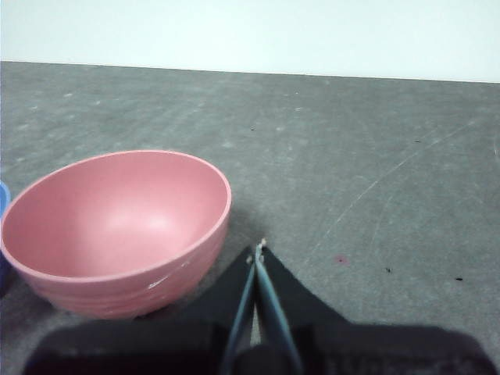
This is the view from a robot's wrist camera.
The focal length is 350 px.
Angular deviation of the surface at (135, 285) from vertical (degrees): 1
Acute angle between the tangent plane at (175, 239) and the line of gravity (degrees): 40
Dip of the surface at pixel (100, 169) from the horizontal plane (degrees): 70
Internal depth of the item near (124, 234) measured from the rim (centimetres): 8
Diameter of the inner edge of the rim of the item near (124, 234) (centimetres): 15
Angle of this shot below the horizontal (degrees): 34
